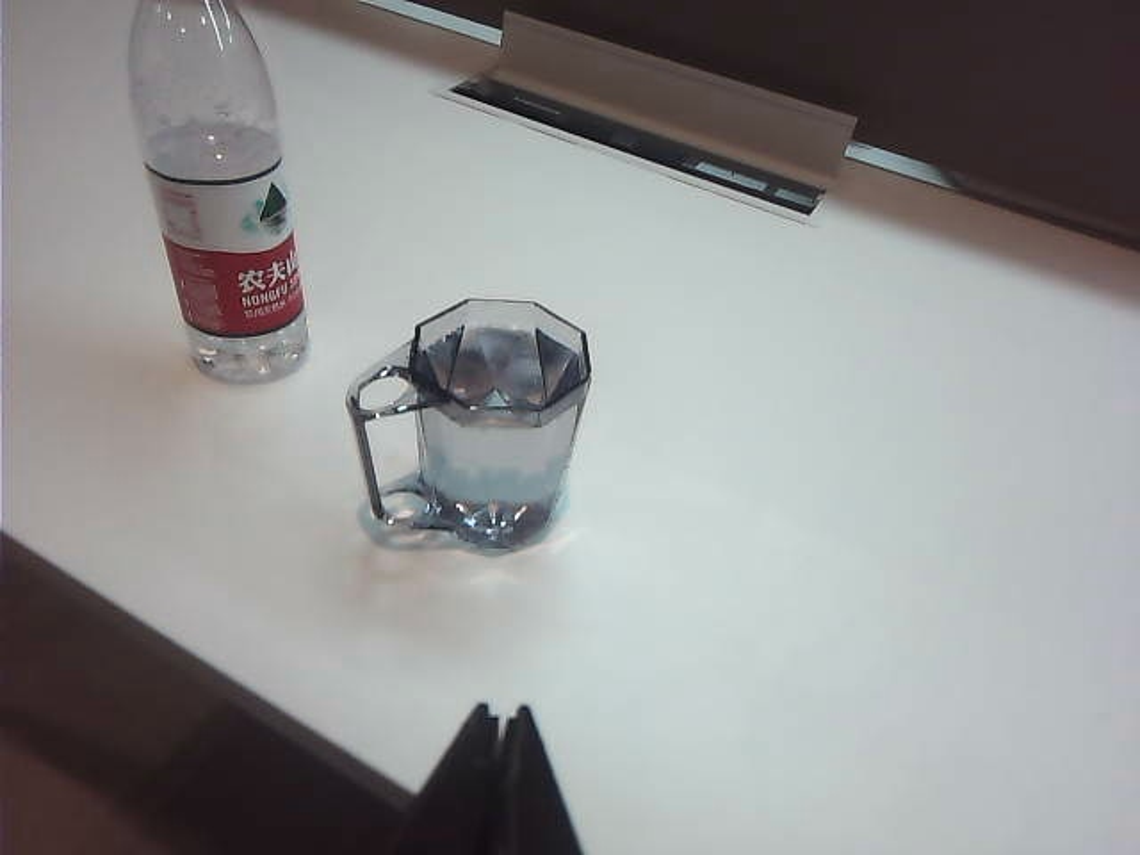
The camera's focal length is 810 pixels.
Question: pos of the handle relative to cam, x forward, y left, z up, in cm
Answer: 34.7, 8.2, 2.4

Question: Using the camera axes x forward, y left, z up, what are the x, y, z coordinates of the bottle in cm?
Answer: 35.0, 16.3, 14.8

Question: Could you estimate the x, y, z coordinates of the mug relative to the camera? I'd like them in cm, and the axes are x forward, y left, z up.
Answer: 39.1, 4.2, 2.7

